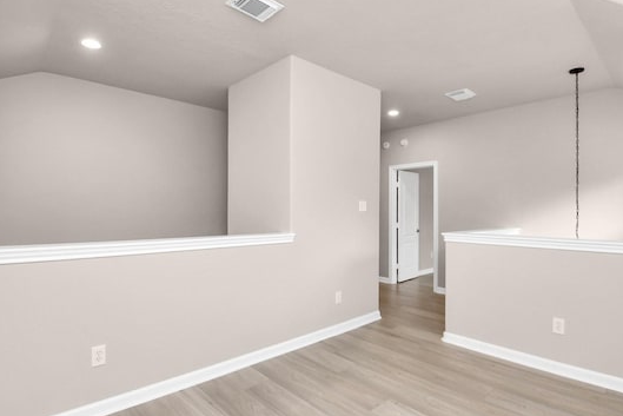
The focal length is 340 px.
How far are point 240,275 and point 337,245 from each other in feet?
3.83

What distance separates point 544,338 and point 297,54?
3195 millimetres

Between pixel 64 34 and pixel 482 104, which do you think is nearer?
pixel 64 34

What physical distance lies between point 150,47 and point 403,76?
7.94 ft

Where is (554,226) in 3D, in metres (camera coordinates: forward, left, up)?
(4.25, -2.98, -0.24)

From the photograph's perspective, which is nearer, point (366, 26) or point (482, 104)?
point (366, 26)

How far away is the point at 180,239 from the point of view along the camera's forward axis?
97.4 inches

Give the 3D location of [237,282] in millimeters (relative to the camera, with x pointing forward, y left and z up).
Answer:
(2798, 616, -616)

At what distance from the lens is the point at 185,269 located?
2.49 metres

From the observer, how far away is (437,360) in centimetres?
294

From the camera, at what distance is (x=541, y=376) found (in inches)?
104

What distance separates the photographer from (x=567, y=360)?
2672 mm

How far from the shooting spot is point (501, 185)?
4746mm

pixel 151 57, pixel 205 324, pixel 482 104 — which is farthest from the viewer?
pixel 482 104

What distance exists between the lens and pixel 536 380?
8.51 feet

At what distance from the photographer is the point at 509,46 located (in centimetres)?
294

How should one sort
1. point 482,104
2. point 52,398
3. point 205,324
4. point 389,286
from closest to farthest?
1. point 52,398
2. point 205,324
3. point 482,104
4. point 389,286

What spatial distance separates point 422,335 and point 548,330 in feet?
3.68

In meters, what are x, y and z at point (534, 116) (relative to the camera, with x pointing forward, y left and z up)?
(4.46, -2.85, 1.17)

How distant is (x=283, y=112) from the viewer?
322cm

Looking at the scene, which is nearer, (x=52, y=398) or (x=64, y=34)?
(x=52, y=398)

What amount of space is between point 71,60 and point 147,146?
118 cm

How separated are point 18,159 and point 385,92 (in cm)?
394
